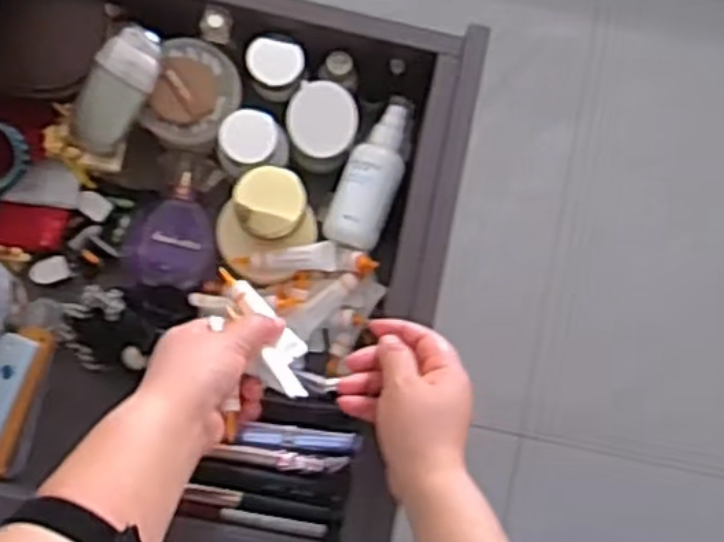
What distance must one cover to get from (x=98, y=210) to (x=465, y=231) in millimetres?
889

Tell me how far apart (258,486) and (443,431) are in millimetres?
187

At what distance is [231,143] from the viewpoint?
682mm

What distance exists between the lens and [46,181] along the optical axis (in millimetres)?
715

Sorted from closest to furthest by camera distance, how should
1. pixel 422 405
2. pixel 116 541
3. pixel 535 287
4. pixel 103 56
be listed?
1. pixel 116 541
2. pixel 422 405
3. pixel 103 56
4. pixel 535 287

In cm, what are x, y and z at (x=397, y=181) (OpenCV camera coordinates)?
(2.9, -7.0, 70.8)

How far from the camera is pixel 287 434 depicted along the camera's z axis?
0.71 metres

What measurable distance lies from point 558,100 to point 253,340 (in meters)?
1.06

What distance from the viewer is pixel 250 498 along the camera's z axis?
2.285 feet

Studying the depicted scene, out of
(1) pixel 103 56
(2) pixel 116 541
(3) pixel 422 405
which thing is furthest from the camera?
(1) pixel 103 56

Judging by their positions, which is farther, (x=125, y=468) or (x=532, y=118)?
(x=532, y=118)

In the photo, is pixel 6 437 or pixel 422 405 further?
pixel 6 437

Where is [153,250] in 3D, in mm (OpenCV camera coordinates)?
(-166, -15, 725)

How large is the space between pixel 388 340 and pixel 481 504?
137 millimetres

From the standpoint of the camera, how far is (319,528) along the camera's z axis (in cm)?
69.5

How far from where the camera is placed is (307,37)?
28.53 inches

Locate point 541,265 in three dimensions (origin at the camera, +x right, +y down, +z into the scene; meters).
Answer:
(0.299, -0.008, 1.460)

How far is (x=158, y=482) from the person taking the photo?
0.48 m

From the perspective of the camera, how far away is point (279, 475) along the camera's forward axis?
0.69 meters

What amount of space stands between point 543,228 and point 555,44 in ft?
1.16

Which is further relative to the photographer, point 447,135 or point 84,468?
point 447,135

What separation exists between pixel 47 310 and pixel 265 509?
0.24 meters

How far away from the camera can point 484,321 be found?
1.50 metres
